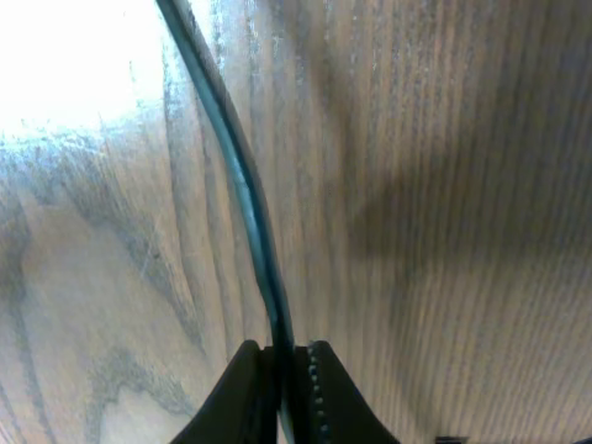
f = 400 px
Work out which of the spot at (361, 107) and the spot at (421, 280) is closer to the camera.
=> The spot at (361, 107).
How much further from the lens than the spot at (127, 73) is the spot at (179, 313) in metres?
=> Approximately 0.039 metres.
distance from camera to the spot at (368, 69) in metres?
=> Approximately 0.101 metres.
So how far away from us is the spot at (566, 120) in this picture in metres?
=> Approximately 0.108 metres.
